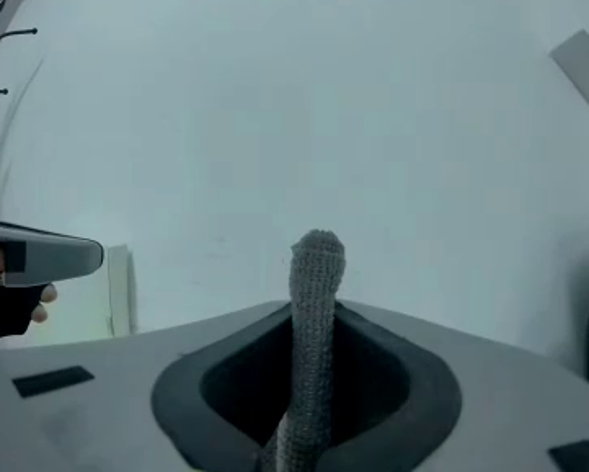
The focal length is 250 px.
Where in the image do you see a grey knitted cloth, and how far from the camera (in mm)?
(315, 278), 98 mm

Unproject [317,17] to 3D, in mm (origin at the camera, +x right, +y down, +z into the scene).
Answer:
(48, -526, 454)

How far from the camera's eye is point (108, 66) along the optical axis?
1.650 feet

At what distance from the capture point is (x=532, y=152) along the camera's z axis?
422 mm

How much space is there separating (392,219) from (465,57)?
1.518ft

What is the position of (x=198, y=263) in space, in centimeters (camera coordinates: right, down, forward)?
(-19.5, 6.0, 49.7)

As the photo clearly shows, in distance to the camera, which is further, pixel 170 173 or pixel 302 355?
pixel 170 173

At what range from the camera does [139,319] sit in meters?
0.52

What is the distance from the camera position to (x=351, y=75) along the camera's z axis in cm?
45.5

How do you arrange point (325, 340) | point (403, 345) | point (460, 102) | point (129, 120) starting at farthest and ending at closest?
1. point (129, 120)
2. point (460, 102)
3. point (325, 340)
4. point (403, 345)

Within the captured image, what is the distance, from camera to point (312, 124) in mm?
467

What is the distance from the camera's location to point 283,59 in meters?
0.47

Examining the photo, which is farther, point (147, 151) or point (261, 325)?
point (147, 151)

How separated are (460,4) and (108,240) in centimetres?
112.2

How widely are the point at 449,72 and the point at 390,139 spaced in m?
0.25

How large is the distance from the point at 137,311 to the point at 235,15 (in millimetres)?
752

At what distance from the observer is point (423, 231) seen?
455 mm

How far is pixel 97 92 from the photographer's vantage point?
507 mm
